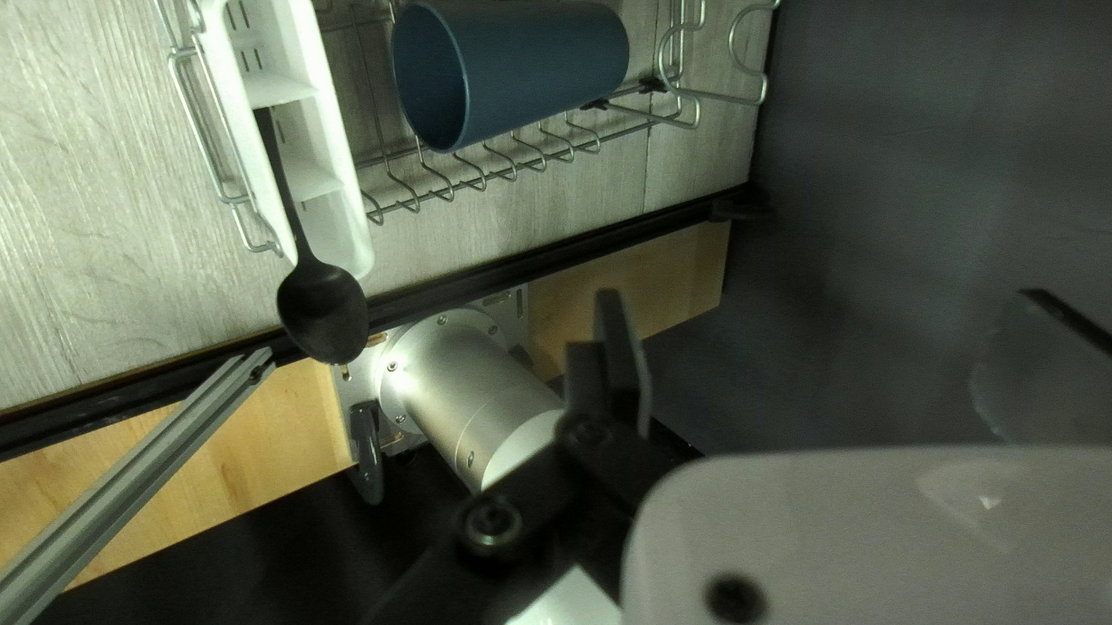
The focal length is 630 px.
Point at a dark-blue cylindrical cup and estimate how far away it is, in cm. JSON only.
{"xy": [504, 61], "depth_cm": 37.1}
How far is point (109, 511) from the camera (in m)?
0.321
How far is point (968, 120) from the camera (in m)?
0.550
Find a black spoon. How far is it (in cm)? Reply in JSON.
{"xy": [322, 302], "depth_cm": 30.1}
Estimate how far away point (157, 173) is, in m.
0.375
